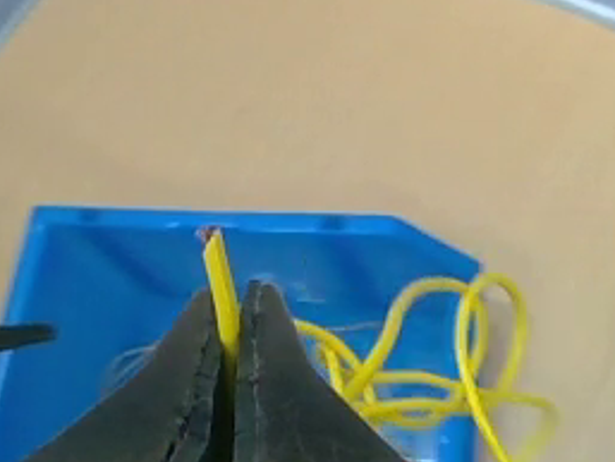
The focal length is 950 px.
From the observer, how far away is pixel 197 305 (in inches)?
5.21

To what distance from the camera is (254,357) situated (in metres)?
0.109

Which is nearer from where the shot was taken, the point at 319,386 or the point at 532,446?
the point at 319,386

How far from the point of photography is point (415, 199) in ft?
1.895

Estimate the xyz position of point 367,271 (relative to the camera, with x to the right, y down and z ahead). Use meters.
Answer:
(0.031, 0.021, 0.500)

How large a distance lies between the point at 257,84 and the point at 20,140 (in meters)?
0.180

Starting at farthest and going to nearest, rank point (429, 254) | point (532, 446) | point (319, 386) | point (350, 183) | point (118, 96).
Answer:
point (118, 96) → point (350, 183) → point (532, 446) → point (429, 254) → point (319, 386)

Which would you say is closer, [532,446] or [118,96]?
[532,446]

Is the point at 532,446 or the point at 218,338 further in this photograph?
the point at 532,446

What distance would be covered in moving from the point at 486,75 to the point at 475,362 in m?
0.192

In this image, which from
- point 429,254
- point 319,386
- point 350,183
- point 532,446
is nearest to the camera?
point 319,386

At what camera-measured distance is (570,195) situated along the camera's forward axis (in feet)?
1.818

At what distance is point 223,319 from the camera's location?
12.4cm

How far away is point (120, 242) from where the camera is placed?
1.683 ft

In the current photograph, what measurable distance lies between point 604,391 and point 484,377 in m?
0.062

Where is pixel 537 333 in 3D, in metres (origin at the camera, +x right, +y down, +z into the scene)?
(0.125, 0.056, 0.527)

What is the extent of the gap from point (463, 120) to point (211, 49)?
0.624 ft

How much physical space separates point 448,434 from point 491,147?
0.193 m

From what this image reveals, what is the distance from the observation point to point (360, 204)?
1.922 feet

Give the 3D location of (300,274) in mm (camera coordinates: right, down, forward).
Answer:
(-4, 23, 519)

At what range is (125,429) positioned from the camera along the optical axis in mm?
89

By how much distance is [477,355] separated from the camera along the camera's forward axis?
512 millimetres

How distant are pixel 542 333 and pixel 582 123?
0.438 ft
